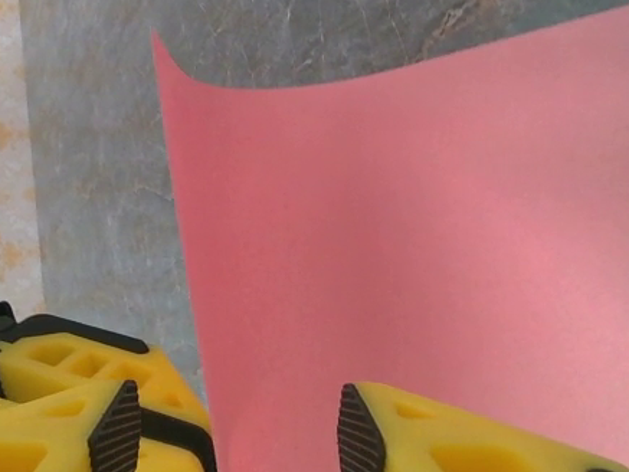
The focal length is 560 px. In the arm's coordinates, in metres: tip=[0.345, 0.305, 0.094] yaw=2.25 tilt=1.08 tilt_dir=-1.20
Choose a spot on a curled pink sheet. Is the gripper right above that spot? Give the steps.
Curled pink sheet: pixel (456, 228)
Spot straight below the gripper: (522, 317)
Offset right in the image ≈ -0.020 m
Offset up in the image ≈ 0.017 m
Image right, in the arm's axes = (cos(yaw), sin(yaw)) = (cos(2.25), sin(2.25)) = (-0.628, 0.778)
Image up, in the arm's axes = (-sin(yaw), cos(yaw)) = (-0.778, -0.628)
Move = offset right × image right + offset up × image up = -0.020 × (-0.628, 0.778) + 0.017 × (-0.778, -0.628) = (-0.001, -0.026) m
Goal = tip + move = (0.345, 0.305) + (-0.001, -0.026) = (0.344, 0.279) m
Length of the move = √((-0.001)² + (-0.026)²) = 0.026 m
Lined up (within 0.02 m)? 0.026 ≥ 0.02, so no
